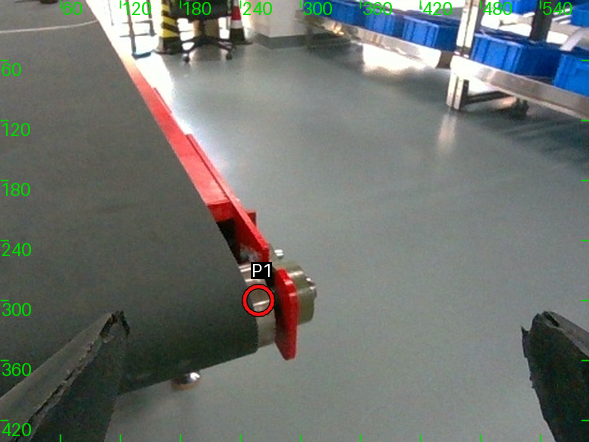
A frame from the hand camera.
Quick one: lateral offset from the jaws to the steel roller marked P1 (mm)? left 32
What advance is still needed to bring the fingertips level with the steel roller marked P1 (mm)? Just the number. 288
